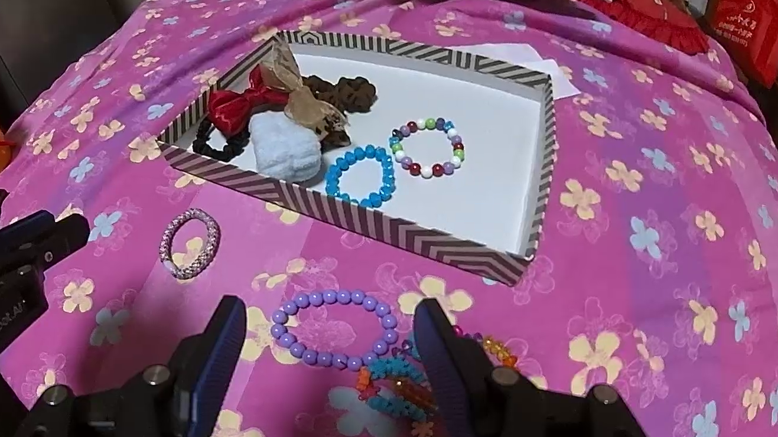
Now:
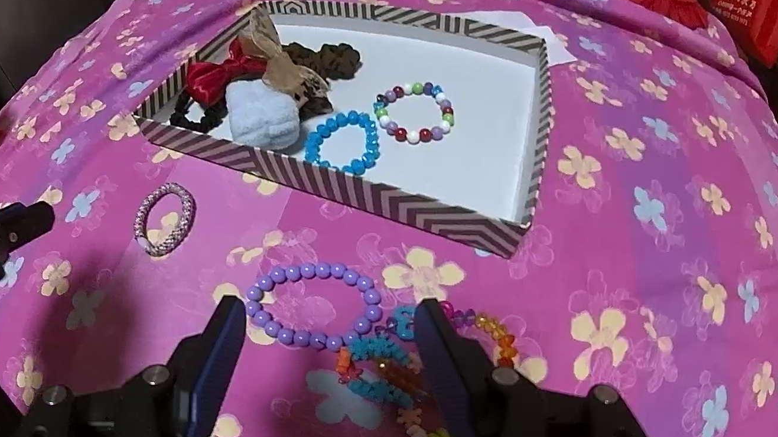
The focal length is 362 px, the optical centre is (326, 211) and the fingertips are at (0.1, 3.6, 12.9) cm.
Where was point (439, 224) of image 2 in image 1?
[451, 256]
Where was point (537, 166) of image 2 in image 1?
[541, 201]
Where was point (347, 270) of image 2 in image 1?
[366, 296]
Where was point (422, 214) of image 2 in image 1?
[436, 246]
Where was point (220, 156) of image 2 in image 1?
[243, 185]
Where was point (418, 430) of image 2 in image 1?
out of view
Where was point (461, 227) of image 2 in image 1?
[470, 258]
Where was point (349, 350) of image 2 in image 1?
[369, 369]
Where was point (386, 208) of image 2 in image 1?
[402, 240]
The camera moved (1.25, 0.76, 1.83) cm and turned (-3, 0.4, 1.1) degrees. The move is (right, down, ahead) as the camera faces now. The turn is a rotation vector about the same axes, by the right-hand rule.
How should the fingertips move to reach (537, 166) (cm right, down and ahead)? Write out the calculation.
In image 1: (541, 201)
Lens distortion: too large to triangulate
Depth by eye ≈ 19.7 cm
Right of the camera ≈ 13.2 cm
Down from the camera ≈ -2.8 cm
Offset = (right, down, depth) - fingertips = (13.2, -2.8, 19.7) - (0.1, 3.6, 12.9) = (13.1, -6.4, 6.8) cm
Between the fingers? no
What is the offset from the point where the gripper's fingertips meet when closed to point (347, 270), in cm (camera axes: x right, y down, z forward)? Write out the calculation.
In image 1: (366, 296)
Lens distortion: too large to triangulate
Depth by eye ≈ 20.8 cm
Right of the camera = (x - centre x) × depth / focal length = (347 - 326) × 20.8 / 362 = 1.2 cm
Down from the camera = (y - centre y) × depth / focal length = (270 - 211) × 20.8 / 362 = 3.4 cm
Offset = (right, down, depth) - fingertips = (1.2, 3.4, 20.8) - (0.1, 3.6, 12.9) = (1.1, -0.2, 7.9) cm
Between the fingers? no
